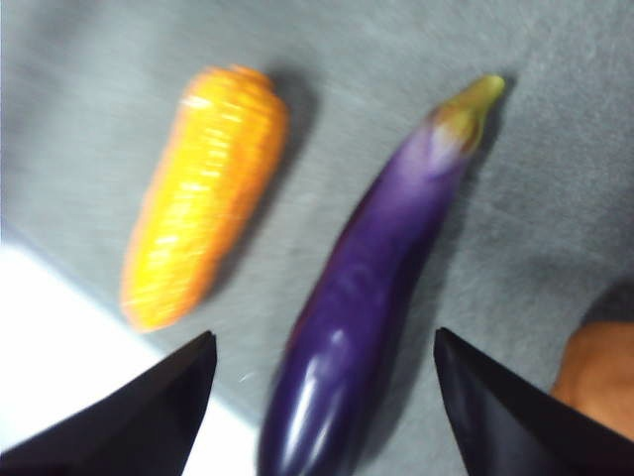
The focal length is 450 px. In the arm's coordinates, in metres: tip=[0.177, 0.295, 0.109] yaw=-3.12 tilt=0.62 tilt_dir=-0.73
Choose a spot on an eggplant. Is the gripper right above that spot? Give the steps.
Eggplant: pixel (367, 298)
Spot straight below the gripper: (391, 319)
Offset right in the image ≈ -0.008 m
Offset up in the image ≈ 0.008 m
Image right, in the arm's axes = (cos(yaw), sin(yaw)) = (cos(-3.12), sin(-3.12)) = (-1.000, -0.022)
Image up, in the arm's axes = (-sin(yaw), cos(yaw)) = (0.022, -1.000)
Move = offset right × image right + offset up × image up = -0.008 × (-1.000, -0.022) + 0.008 × (0.022, -1.000) = (0.008, -0.008) m
New position = tip + move = (0.177, 0.295) + (0.008, -0.008) = (0.185, 0.287) m
Length of the move = √(0.008² + (-0.008)²) = 0.011 m
Lined up (within 0.02 m)? 0.011 < 0.02, so yes
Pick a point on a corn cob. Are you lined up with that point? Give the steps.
Corn cob: pixel (203, 198)
Spot straight below the gripper: (391, 319)
Offset right in the image ≈ -0.086 m
Offset up in the image ≈ 0.049 m
Image right, in the arm's axes = (cos(yaw), sin(yaw)) = (cos(-3.12), sin(-3.12)) = (-1.000, -0.022)
Image up, in the arm's axes = (-sin(yaw), cos(yaw)) = (0.022, -1.000)
Move = offset right × image right + offset up × image up = -0.086 × (-1.000, -0.022) + 0.049 × (0.022, -1.000) = (0.087, -0.047) m
New position = tip + move = (0.177, 0.295) + (0.087, -0.047) = (0.264, 0.248) m
Length of the move = √(0.087² + (-0.047)²) = 0.099 m
Lined up (within 0.02 m)? 0.099 ≥ 0.02, so no
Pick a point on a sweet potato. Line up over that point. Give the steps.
Sweet potato: pixel (599, 377)
Spot straight below the gripper: (391, 319)
Offset right in the image ≈ 0.068 m
Offset up in the image ≈ -0.010 m
Image right, in the arm's axes = (cos(yaw), sin(yaw)) = (cos(-3.12), sin(-3.12)) = (-1.000, -0.022)
Image up, in the arm's axes = (-sin(yaw), cos(yaw)) = (0.022, -1.000)
Move = offset right × image right + offset up × image up = 0.068 × (-1.000, -0.022) + (-0.010) × (0.022, -1.000) = (-0.068, 0.009) m
New position = tip + move = (0.177, 0.295) + (-0.068, 0.009) = (0.109, 0.304) m
Length of the move = √((-0.068)² + 0.009²) = 0.069 m
Lined up already (within 0.02 m)? 0.069 ≥ 0.02, so no
